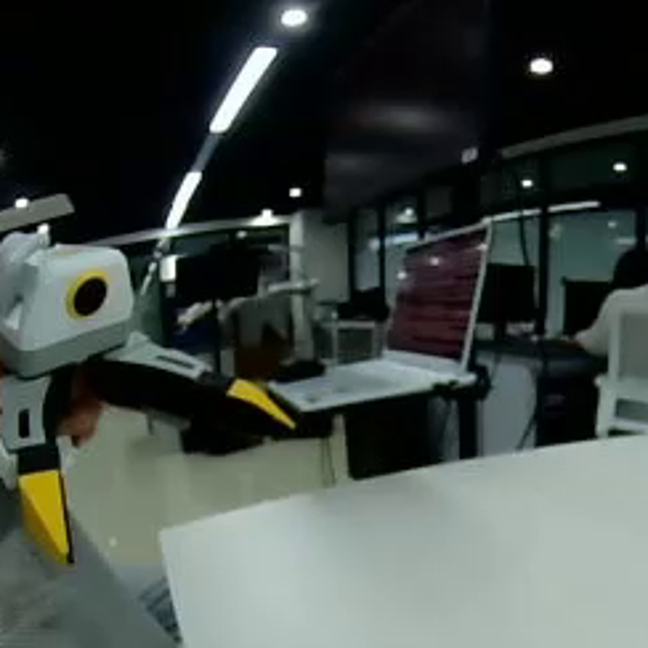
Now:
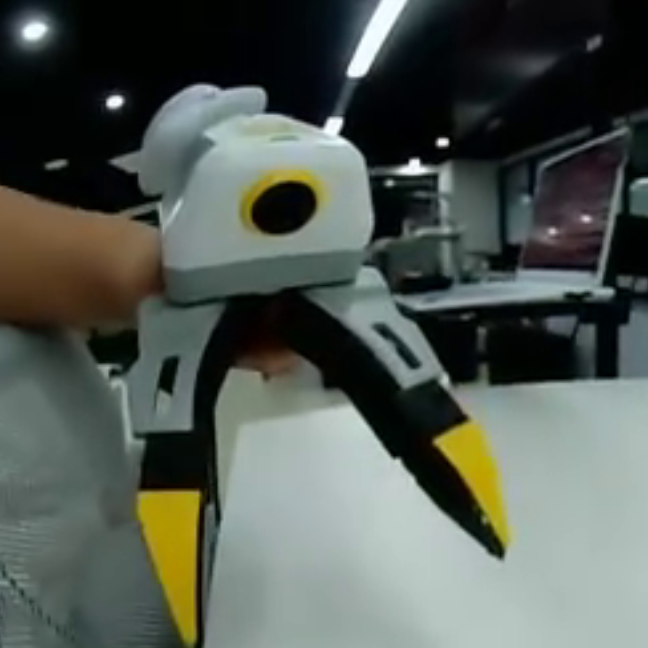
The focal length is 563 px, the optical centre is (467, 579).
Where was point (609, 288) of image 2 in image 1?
[472, 371]
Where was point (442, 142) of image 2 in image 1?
[294, 191]
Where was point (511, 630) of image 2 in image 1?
out of view
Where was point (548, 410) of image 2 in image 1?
[425, 495]
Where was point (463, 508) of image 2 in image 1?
moved
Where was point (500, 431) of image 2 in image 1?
[384, 520]
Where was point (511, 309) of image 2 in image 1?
[383, 401]
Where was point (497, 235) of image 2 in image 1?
[347, 283]
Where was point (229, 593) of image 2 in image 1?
out of view
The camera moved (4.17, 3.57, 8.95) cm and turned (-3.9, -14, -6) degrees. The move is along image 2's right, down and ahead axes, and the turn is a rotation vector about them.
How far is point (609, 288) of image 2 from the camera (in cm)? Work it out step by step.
In image 1: (472, 371)
Lens distortion: too large to triangulate
Depth by eye ≈ 64.0 cm
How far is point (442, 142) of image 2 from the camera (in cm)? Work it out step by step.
In image 1: (294, 191)
Lens distortion: too large to triangulate
Depth by eye ≈ 378.9 cm
